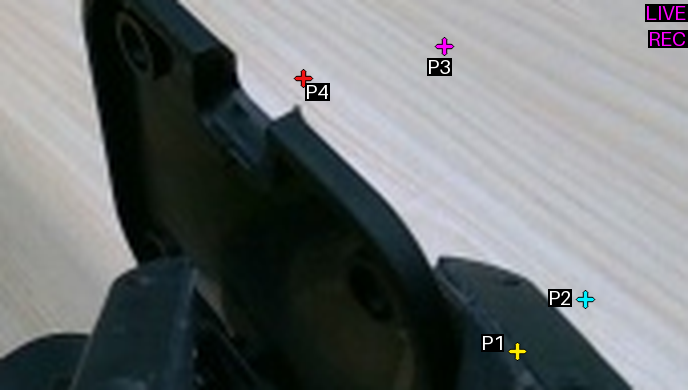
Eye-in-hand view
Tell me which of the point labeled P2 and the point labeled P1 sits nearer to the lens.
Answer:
point labeled P1
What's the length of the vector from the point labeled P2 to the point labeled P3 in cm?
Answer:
11.2
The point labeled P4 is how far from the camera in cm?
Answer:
32.4
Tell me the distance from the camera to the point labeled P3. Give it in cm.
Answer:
33.5
